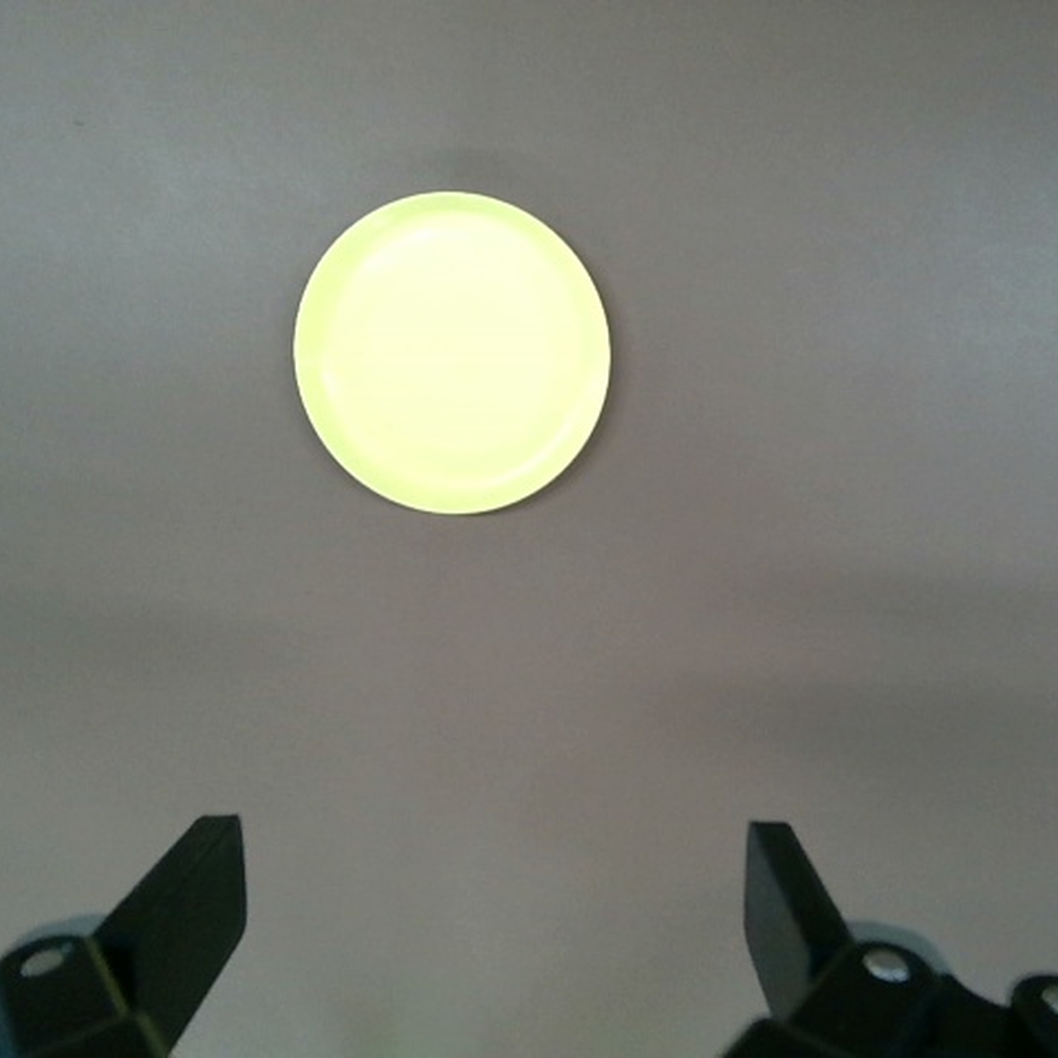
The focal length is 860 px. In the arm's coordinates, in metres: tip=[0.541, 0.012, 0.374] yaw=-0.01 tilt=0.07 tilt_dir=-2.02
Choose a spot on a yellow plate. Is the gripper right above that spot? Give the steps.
Yellow plate: at (450, 320)
Spot straight below the gripper: (555, 521)
Error right in the picture ≈ -0.060 m
Error up in the picture ≈ 0.122 m
Picture right, in the arm's axes = (cos(yaw), sin(yaw)) = (cos(-0.01), sin(-0.01)) = (1.000, -0.010)
Picture up, in the arm's axes = (-sin(yaw), cos(yaw)) = (0.010, 1.000)
Move = error right * picture right + error up * picture up = -0.060 * (1.000, -0.010) + 0.122 * (0.010, 1.000) = (-0.059, 0.123) m
New position = tip + move = (0.541, 0.012) + (-0.059, 0.123) = (0.482, 0.135) m
Distance to move = sqrt((-0.059)^2 + 0.123^2) = 0.136 m
Lined up (within 0.02 m)? 0.136 >= 0.02, so no
